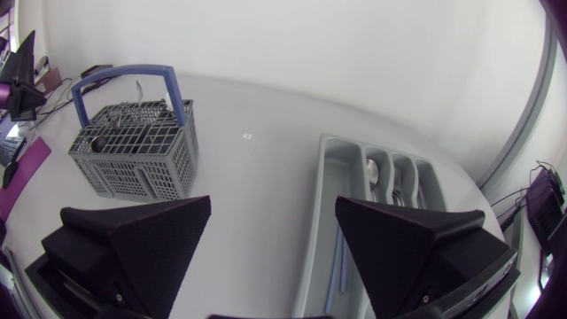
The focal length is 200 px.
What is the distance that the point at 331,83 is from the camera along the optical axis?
601mm

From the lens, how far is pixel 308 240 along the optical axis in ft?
0.789

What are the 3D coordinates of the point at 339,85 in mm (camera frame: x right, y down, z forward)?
(204, -203, 597)

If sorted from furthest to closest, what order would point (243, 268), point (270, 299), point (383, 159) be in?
point (383, 159), point (243, 268), point (270, 299)

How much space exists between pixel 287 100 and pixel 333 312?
55.0 centimetres

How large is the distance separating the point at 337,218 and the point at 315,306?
204mm

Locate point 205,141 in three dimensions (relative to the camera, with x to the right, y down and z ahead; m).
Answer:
(-0.156, -0.018, 0.431)

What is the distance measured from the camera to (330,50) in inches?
21.04

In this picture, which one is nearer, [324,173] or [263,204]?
[263,204]

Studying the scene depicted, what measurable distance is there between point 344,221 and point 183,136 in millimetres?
256

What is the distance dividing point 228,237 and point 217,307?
0.362ft

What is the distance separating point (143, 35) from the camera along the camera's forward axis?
0.635 m

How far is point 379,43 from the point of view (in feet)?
1.544

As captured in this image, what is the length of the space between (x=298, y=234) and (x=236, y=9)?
0.632 m

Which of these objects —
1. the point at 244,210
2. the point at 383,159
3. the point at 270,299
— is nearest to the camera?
the point at 270,299

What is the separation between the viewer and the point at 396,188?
1.171 ft

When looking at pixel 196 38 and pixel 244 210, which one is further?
pixel 196 38

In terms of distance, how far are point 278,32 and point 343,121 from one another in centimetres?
33.1

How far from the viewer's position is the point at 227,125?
48.2cm

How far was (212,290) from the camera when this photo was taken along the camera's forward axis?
21.3 centimetres

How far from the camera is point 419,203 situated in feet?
1.097

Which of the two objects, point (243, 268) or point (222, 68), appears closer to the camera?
point (243, 268)

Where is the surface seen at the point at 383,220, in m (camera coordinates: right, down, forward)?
(0.039, 0.025, 0.062)
